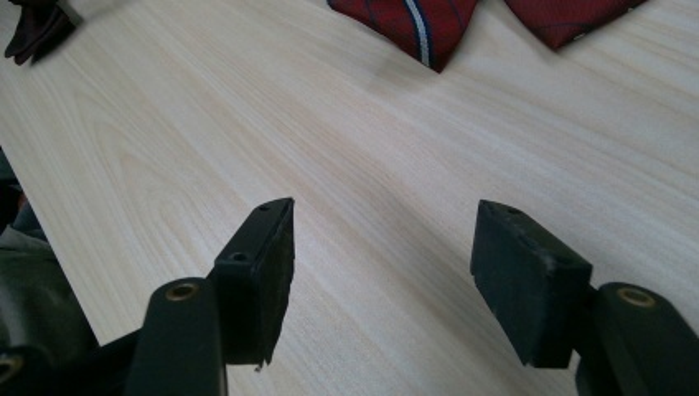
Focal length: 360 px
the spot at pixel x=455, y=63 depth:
17 cm
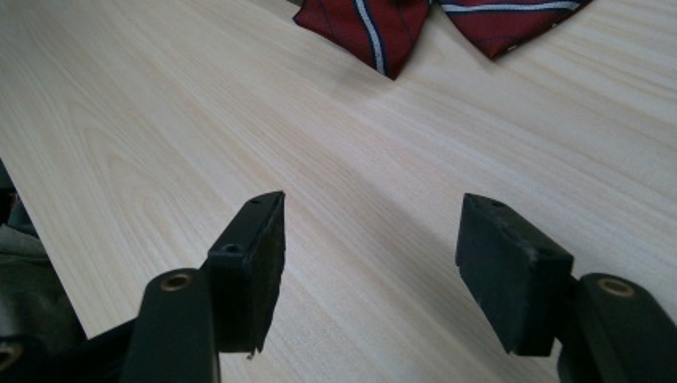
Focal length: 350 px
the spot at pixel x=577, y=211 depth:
14 cm
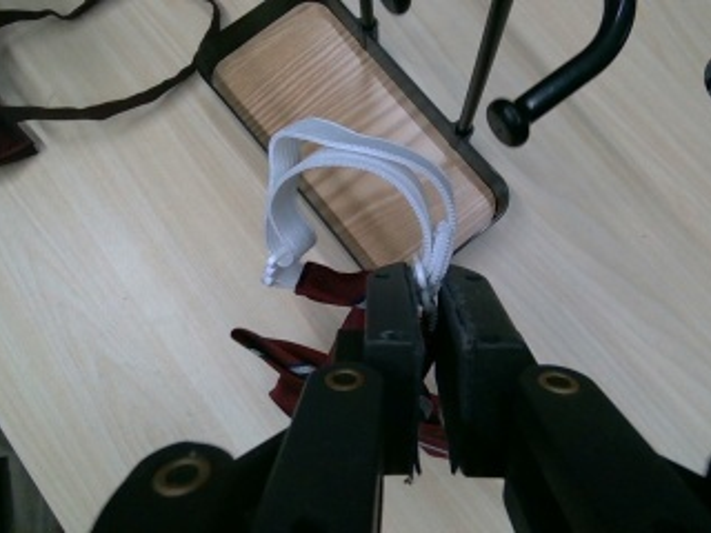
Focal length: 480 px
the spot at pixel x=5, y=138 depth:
32 cm
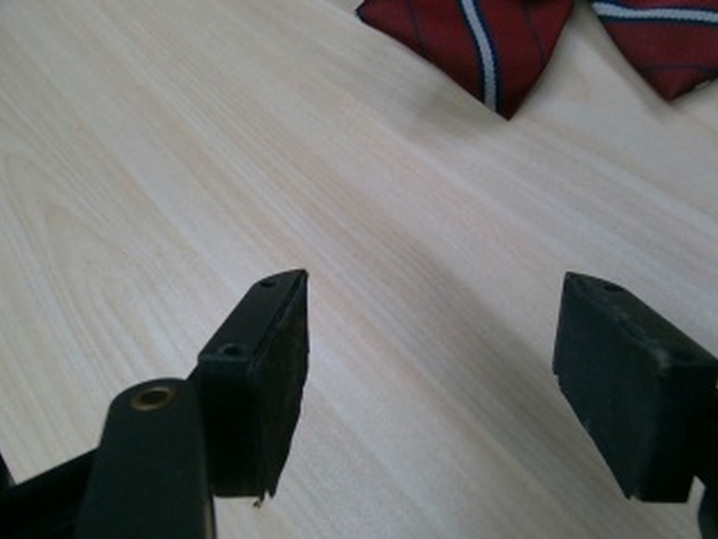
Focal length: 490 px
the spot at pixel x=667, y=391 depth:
7 cm
